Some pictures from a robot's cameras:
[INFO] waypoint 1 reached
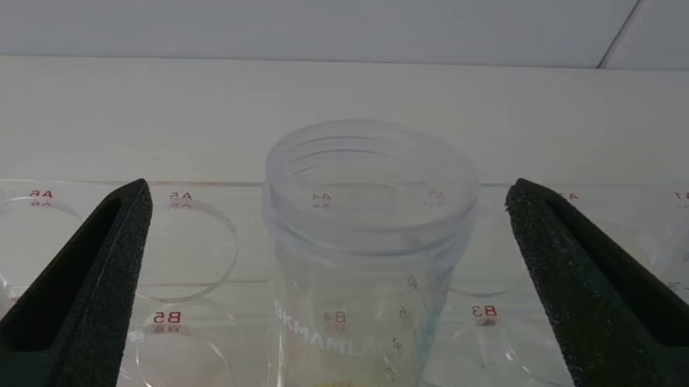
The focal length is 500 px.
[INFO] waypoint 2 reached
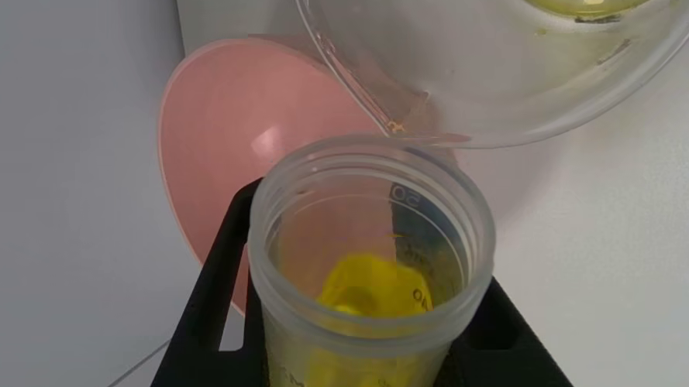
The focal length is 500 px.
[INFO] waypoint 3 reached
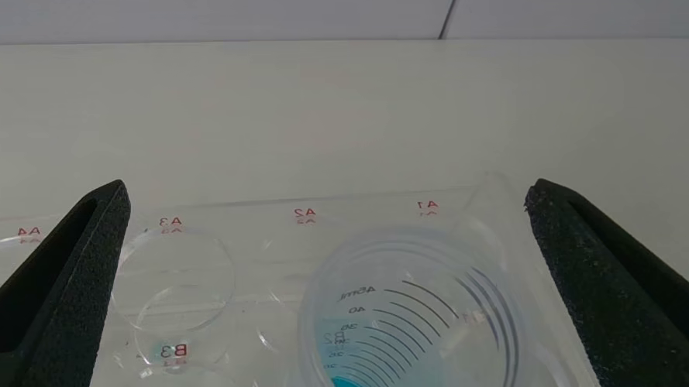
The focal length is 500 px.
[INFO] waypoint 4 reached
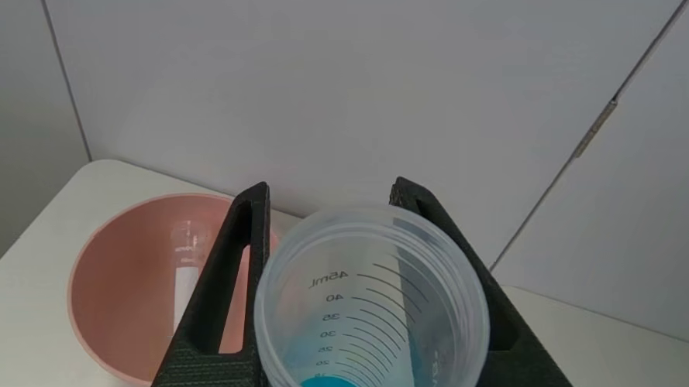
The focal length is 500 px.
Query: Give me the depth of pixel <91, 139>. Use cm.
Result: 47.1
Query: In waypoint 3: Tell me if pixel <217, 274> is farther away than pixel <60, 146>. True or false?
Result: false
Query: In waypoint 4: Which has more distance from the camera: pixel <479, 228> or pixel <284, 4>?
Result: pixel <479, 228>
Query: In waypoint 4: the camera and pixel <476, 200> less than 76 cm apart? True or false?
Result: true
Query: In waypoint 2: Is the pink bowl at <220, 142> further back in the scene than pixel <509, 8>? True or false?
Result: true
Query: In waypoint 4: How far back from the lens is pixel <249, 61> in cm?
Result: 35.9
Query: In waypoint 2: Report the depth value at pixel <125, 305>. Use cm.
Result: 33.1
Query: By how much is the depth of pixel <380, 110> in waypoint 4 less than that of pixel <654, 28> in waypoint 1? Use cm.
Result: 9.3
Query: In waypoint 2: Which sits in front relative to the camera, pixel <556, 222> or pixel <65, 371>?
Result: pixel <556, 222>
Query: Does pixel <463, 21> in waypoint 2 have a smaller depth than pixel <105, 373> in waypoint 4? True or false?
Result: true
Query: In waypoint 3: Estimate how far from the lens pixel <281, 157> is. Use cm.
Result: 26.0
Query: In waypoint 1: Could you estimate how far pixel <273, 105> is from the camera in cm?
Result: 39.1
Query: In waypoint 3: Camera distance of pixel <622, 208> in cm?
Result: 28.2
